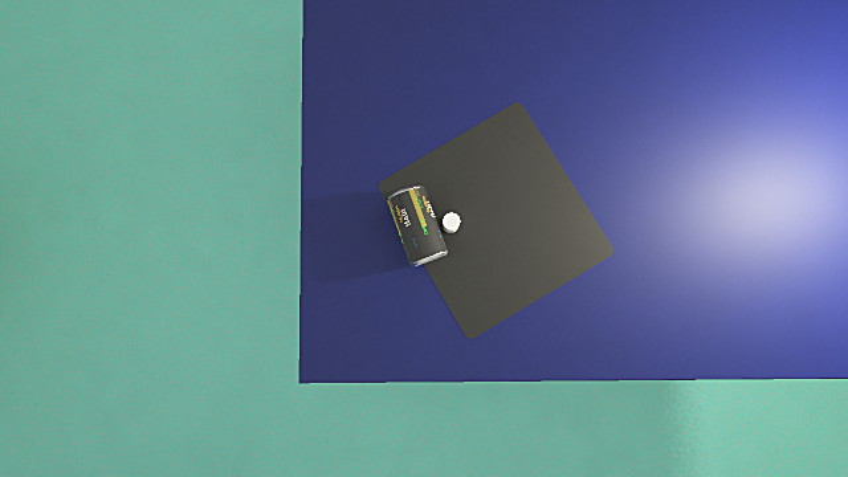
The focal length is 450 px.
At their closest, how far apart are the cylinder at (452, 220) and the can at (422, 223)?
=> 0.7 cm
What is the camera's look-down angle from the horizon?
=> 85°
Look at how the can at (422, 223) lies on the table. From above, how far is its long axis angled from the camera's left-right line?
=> 70°
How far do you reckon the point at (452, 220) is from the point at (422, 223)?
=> 5.2 cm
